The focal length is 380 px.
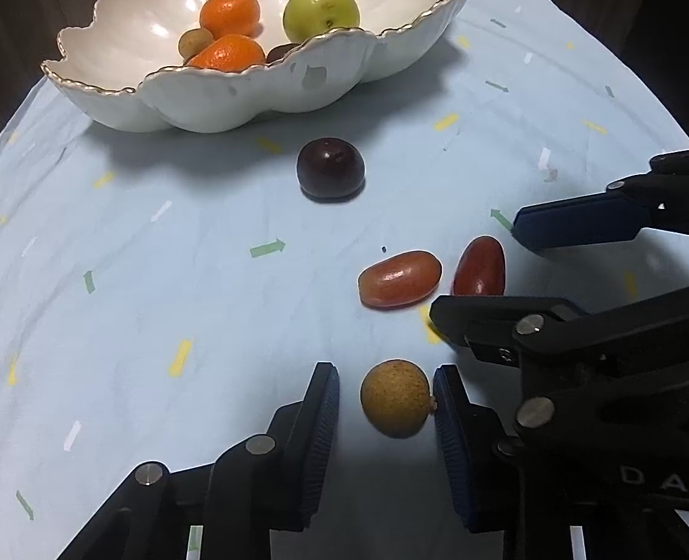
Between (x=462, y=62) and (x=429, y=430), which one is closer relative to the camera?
(x=429, y=430)

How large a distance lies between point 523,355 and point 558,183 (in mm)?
124

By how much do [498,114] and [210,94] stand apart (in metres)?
0.15

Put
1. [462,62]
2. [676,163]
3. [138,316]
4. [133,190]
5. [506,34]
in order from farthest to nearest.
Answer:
[506,34] > [462,62] > [133,190] > [138,316] > [676,163]

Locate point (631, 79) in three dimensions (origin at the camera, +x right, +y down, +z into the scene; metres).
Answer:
(0.218, -0.159, 0.201)

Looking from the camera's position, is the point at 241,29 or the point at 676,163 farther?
the point at 241,29

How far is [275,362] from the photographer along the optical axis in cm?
13.1

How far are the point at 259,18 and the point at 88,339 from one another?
0.24m

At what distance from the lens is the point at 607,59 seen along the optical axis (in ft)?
0.71

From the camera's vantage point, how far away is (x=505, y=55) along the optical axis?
21.9cm

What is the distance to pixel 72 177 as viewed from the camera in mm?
185

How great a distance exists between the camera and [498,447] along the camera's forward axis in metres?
0.07

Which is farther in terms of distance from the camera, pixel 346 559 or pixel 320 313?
pixel 320 313

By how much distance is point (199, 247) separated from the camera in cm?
15.6

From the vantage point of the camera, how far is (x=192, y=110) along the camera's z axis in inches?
5.47

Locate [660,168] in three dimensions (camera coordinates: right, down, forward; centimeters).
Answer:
(11.9, -4.3, 10.3)

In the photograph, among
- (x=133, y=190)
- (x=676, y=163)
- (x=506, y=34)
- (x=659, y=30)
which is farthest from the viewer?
(x=659, y=30)

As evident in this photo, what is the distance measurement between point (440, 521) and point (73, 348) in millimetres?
160

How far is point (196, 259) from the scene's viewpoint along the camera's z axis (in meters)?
0.15

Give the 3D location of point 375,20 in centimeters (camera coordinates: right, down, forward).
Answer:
(1.8, -19.5, 23.7)

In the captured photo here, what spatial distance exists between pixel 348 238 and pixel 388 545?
116mm

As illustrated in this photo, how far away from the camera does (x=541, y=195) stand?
158 millimetres

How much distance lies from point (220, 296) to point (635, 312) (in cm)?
13.7
